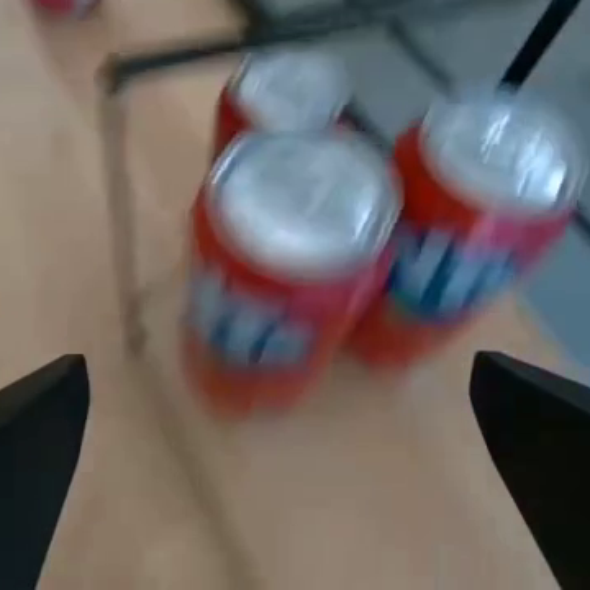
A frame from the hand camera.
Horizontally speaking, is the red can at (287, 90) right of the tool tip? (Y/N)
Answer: Y
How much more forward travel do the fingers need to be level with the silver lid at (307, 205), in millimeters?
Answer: 51 mm
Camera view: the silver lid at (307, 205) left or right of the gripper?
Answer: right
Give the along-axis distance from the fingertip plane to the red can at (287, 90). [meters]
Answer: 0.158 m
